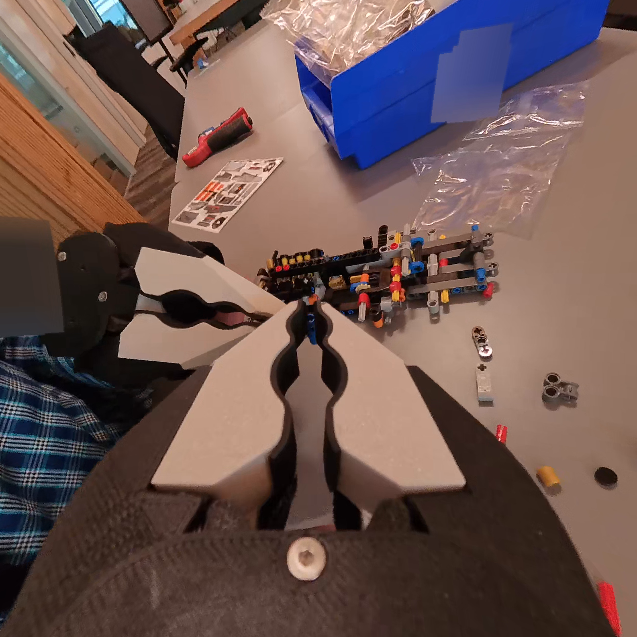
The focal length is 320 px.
Prompt: Let me check the distance from the spot at [135, 299] to the yellow bush seen at [548, 477].
Response: Around 9.2 inches.

Prompt: Let me check the distance from the spot at [191, 82] to the grey table seen at [550, 366].
Response: Around 62.1 inches.

Prompt: Let me check the distance from the sticker sheet seen at [227, 193] to the spot at [83, 279].
Response: Around 15.3 inches.

Prompt: Let me check the distance from the spot at [483, 368] to the spot at [167, 293].
Response: Around 7.5 inches.

Prompt: Let me check the distance from the spot at [91, 330] to the spot at [3, 172].
Response: Around 21.0 inches.

Prompt: Say the depth of the yellow bush seen at [548, 477].
Response: Around 6.2 inches.

Prompt: Given the sticker sheet seen at [227, 193] and the grey table seen at [550, 366], return the one closer to the camera.
Response: The grey table.

Prompt: Could you estimate how far the spot at [83, 279] is from the camera?
Response: Around 7.1 inches.

